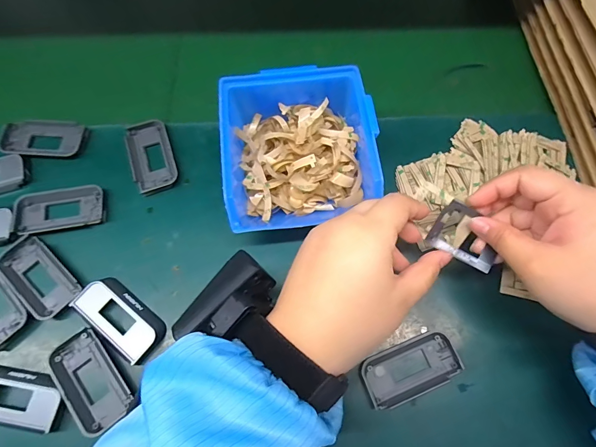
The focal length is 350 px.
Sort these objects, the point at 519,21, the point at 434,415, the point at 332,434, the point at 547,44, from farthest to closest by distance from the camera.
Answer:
the point at 519,21 > the point at 547,44 > the point at 434,415 > the point at 332,434

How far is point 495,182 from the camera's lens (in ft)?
0.795

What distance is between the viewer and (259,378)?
0.608 feet

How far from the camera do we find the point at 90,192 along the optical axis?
1.089 feet

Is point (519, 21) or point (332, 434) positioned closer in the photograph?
point (332, 434)

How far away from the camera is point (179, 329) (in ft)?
0.750

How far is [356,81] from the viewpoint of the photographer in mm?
297

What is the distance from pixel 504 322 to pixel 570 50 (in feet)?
0.925

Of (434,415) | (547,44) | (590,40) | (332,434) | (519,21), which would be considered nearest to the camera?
(332,434)

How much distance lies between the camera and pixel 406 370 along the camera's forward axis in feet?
0.884

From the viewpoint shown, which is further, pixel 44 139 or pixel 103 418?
pixel 44 139

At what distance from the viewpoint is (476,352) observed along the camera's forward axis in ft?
0.891

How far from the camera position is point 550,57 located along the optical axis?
13.94 inches

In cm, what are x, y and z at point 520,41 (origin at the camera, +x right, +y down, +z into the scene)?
(26.7, -21.8, 39.5)

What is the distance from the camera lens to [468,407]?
259 millimetres

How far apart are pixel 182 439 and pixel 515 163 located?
344mm

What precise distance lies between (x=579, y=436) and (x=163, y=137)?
43.1 cm

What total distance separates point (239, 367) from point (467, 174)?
0.867 feet

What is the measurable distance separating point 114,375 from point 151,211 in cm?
13.7

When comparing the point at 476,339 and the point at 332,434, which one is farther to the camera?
the point at 476,339

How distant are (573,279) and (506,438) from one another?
14.3 centimetres

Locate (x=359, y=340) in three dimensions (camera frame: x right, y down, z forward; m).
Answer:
(0.037, 0.070, 0.204)

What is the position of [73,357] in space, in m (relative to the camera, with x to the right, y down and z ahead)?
(-0.173, 0.105, 0.287)
